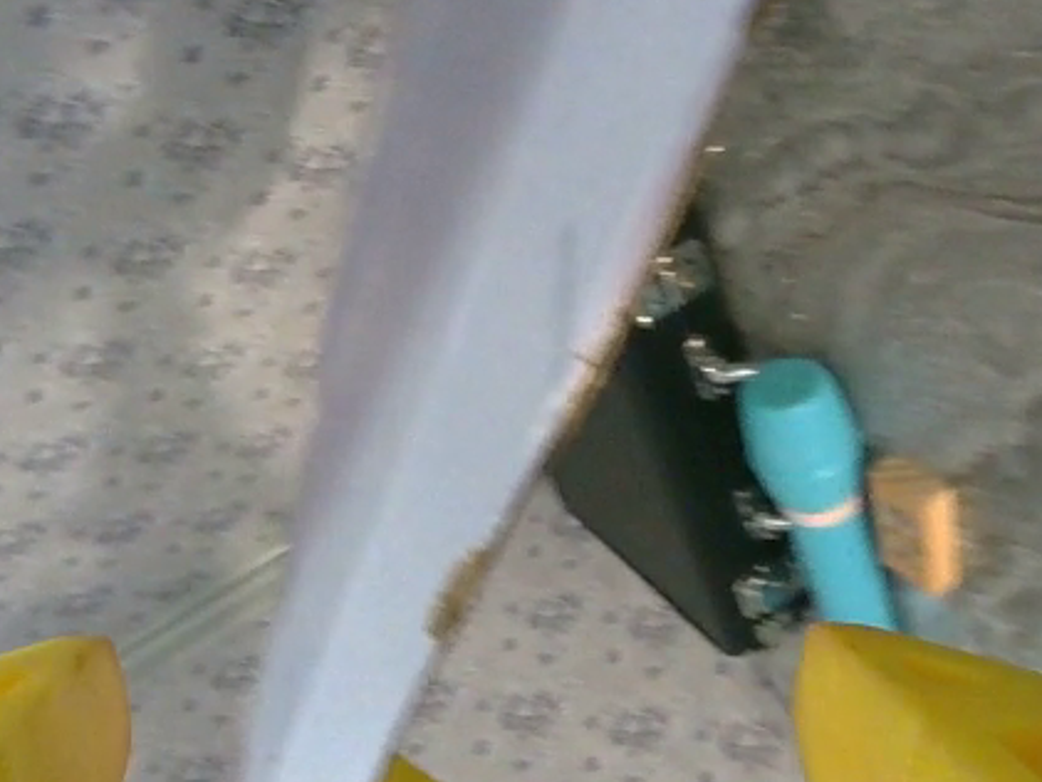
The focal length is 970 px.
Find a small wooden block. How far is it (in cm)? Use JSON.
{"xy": [919, 538], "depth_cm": 39.5}
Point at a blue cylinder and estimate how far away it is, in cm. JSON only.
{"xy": [798, 419], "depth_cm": 39.4}
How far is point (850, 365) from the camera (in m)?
0.400
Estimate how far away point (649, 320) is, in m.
0.437
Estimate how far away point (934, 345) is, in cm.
34.5
